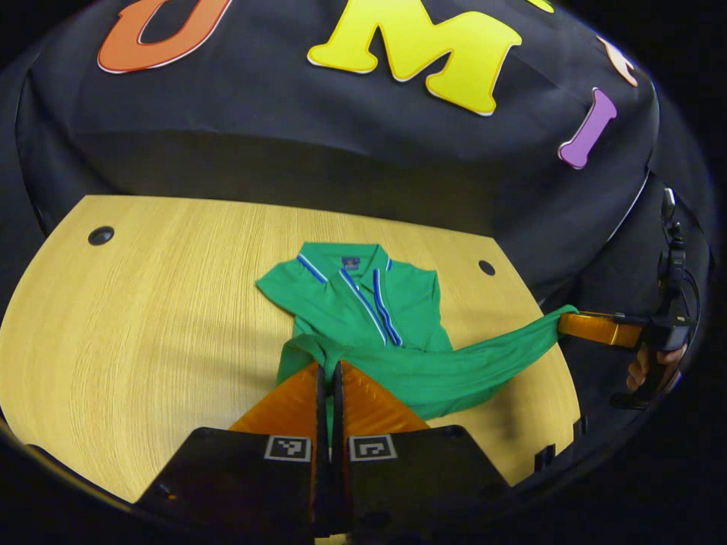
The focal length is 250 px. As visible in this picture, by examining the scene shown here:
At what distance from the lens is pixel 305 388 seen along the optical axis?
0.341 ft

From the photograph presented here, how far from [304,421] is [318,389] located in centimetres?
2.8

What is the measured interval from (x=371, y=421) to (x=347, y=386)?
1.29 inches

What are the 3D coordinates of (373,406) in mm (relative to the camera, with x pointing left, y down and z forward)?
(-6, 67, 92)

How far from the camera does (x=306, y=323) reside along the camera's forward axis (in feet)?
1.09

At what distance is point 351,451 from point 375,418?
2.8 centimetres

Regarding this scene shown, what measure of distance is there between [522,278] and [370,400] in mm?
716

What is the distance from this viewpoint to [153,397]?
0.18 meters

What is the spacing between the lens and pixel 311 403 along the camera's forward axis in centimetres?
9.1

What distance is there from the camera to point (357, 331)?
35.0 cm

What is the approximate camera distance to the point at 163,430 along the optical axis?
6.09 inches

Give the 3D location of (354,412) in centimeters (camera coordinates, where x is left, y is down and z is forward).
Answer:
(0.2, 6.7, 8.7)

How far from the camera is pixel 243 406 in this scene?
0.742ft

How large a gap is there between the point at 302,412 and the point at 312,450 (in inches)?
1.11

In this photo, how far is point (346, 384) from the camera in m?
0.11

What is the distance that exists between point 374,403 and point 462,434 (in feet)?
0.15

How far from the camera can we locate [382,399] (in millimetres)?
98

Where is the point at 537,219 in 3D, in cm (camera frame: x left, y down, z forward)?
(-45.0, -15.3, 49.0)
